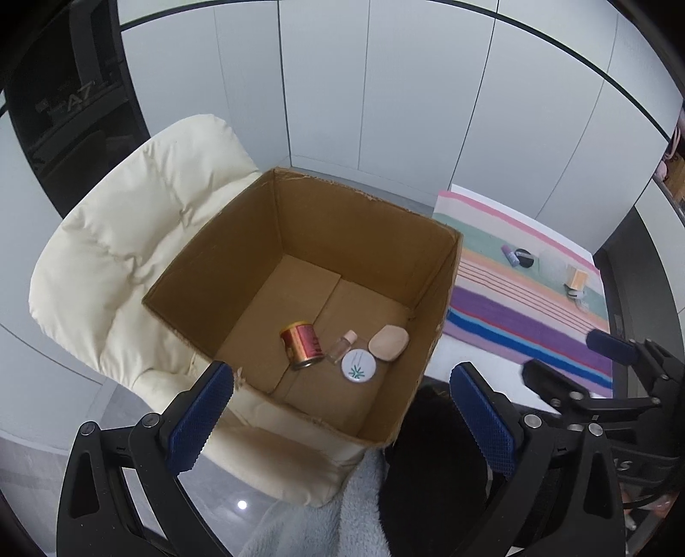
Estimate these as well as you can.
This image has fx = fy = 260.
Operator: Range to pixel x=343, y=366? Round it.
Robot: 42 centimeters
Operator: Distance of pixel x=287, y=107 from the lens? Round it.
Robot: 112 centimeters
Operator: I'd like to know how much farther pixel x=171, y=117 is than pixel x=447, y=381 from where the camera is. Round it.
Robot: 22 centimeters
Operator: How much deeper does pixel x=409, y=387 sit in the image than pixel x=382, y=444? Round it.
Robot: 6 centimeters
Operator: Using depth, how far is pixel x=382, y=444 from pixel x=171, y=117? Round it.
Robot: 101 centimeters
